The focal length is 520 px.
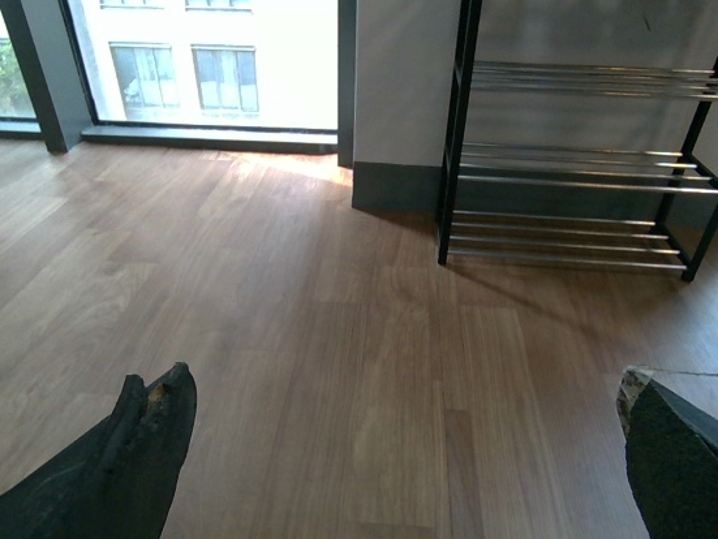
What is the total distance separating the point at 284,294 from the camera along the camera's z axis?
0.961 m

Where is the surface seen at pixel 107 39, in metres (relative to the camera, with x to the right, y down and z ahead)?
(-0.788, -0.721, 1.616)

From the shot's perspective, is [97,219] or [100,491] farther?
[97,219]

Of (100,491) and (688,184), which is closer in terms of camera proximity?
(100,491)

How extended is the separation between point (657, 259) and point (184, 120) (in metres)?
1.431

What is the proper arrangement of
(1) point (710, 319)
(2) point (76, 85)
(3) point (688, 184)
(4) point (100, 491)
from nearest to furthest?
1. (4) point (100, 491)
2. (1) point (710, 319)
3. (3) point (688, 184)
4. (2) point (76, 85)

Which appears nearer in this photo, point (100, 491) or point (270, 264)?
point (100, 491)

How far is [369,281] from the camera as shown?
1.003 m

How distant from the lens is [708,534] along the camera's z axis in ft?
0.248

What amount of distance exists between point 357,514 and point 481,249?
2.174 feet

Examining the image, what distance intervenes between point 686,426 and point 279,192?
1319 millimetres

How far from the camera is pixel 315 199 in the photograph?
1.317 metres

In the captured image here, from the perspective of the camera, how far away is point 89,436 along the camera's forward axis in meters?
0.076

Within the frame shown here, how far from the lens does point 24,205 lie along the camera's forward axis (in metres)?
1.283

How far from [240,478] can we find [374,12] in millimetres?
916

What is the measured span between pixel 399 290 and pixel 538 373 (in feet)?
0.969

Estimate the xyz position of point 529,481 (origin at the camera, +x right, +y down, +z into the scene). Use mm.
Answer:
(213, 264, 645)

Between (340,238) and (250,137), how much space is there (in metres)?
0.666

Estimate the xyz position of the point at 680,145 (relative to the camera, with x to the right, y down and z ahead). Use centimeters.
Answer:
(71.1, -27.5, 114.7)

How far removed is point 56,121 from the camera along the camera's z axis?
1575 millimetres

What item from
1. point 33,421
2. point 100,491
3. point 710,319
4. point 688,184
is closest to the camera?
point 100,491

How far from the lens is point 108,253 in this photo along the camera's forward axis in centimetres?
109.2

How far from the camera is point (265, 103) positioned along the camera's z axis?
1.663 metres
